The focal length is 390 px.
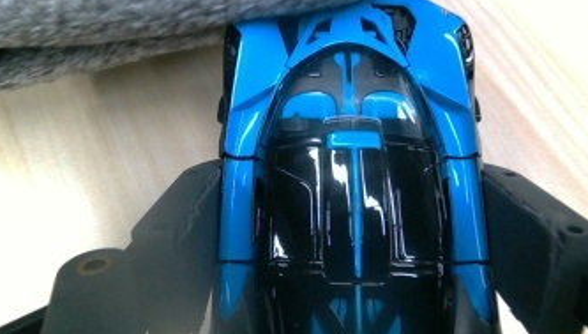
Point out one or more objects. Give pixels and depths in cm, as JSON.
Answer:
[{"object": "cloth", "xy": [117, 11], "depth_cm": 10.9}, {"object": "car", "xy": [354, 200], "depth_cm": 7.5}]

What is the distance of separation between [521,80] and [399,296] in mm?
130

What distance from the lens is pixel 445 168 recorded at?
0.261 feet

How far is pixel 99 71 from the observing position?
17.3cm

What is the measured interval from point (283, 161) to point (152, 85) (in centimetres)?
11.2

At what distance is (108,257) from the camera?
0.207 ft

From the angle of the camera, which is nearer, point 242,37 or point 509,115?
point 242,37

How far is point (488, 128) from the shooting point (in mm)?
152

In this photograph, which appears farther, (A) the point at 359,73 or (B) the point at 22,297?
(B) the point at 22,297

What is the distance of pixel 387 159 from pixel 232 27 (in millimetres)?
49

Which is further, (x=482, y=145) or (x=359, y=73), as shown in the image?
(x=482, y=145)

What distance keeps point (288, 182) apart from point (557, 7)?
0.168 meters

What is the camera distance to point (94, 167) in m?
0.159

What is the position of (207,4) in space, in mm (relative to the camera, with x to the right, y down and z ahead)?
(-21, -39, 93)

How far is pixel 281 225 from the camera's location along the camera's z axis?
7.8 centimetres

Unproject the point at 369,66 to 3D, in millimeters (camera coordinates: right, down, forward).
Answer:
(18, -23, 88)

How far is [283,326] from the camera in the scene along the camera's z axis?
0.249ft

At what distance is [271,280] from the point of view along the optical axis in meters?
0.078
